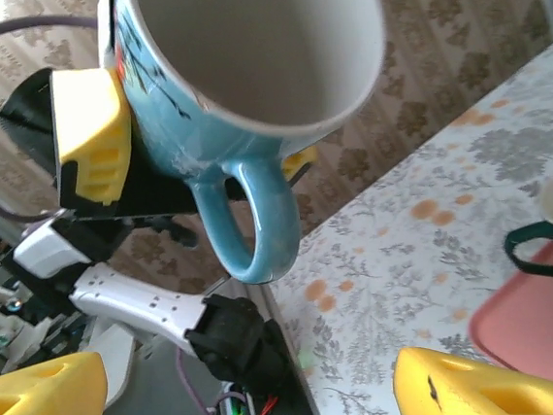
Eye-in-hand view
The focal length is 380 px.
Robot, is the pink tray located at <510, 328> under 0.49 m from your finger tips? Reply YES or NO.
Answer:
YES
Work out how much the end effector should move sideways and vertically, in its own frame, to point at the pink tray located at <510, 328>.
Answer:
0.259 m to the right and 0.175 m down
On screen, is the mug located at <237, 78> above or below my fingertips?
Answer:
above
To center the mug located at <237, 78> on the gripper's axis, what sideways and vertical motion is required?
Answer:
0.004 m to the left and 0.061 m up
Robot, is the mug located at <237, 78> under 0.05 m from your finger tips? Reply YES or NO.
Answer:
NO
